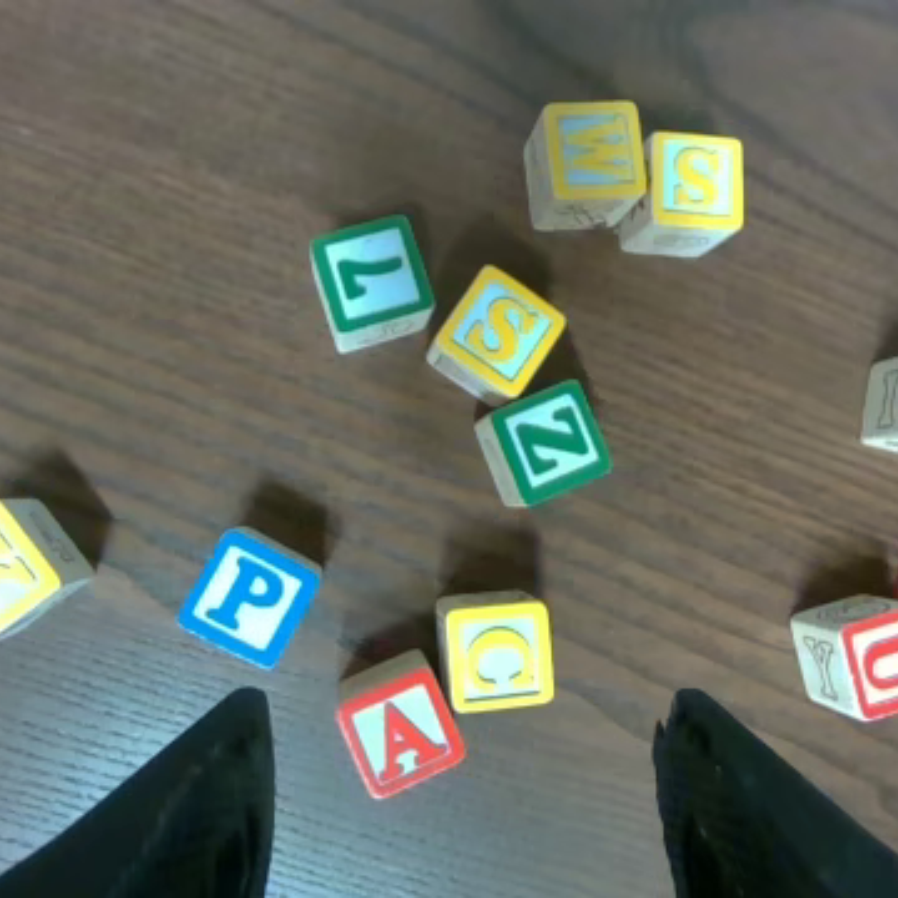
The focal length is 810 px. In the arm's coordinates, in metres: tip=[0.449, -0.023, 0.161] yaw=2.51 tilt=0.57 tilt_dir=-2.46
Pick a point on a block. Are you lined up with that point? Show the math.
Block: at (1, 564)
Spot straight below the gripper: (371, 603)
Offset right in the picture ≈ -0.101 m
Offset up in the picture ≈ 0.013 m
Picture right, in the arm's axes = (cos(yaw), sin(yaw)) = (cos(2.51), sin(2.51)) = (-0.807, 0.590)
Picture up, in the arm's axes = (-sin(yaw), cos(yaw)) = (-0.590, -0.807)
Move = offset right · picture right + offset up · picture up = -0.101 · (-0.807, 0.590) + 0.013 · (-0.590, -0.807) = (0.074, -0.070) m
Goal = tip + move = (0.449, -0.023) + (0.074, -0.070) = (0.523, -0.093) m
Distance to move = √(0.074² + (-0.070)²) = 0.102 m
Lined up (within 0.02 m)? 0.102 ≥ 0.02, so no
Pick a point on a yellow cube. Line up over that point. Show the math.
Yellow cube: at (495, 639)
Spot straight below the gripper: (371, 603)
Offset right in the picture ≈ 0.034 m
Offset up in the picture ≈ -0.007 m
Picture right, in the arm's axes = (cos(yaw), sin(yaw)) = (cos(2.51), sin(2.51)) = (-0.807, 0.590)
Picture up, in the arm's axes = (-sin(yaw), cos(yaw)) = (-0.590, -0.807)
Move = offset right · picture right + offset up · picture up = 0.034 · (-0.807, 0.590) + (-0.007) · (-0.590, -0.807) = (-0.023, 0.026) m
Goal = tip + move = (0.449, -0.023) + (-0.023, 0.026) = (0.426, 0.003) m
Distance to move = √((-0.023)² + 0.026²) = 0.035 m
Lined up before the move (within 0.02 m)? 0.035 ≥ 0.02, so no
